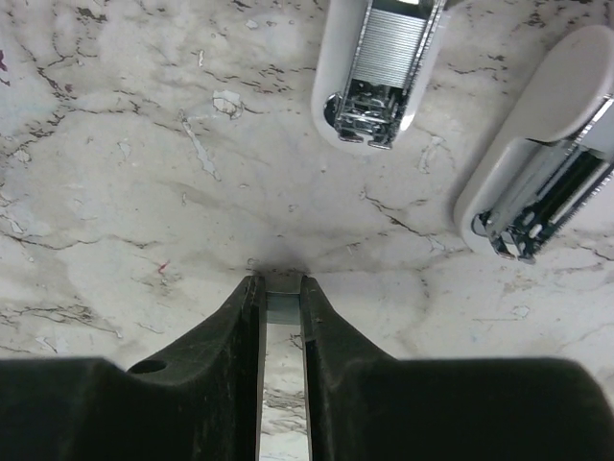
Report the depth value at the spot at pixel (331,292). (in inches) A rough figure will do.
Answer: Somewhere near 6 inches.
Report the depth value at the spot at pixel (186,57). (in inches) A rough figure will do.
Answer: Somewhere near 4 inches.
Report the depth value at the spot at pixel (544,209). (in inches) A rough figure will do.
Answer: Somewhere near 4 inches.
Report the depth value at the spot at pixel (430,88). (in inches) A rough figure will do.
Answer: Somewhere near 4 inches.
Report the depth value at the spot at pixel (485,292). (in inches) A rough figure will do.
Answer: Somewhere near 6 inches.
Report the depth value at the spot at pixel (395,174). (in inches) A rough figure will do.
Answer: Somewhere near 5 inches.
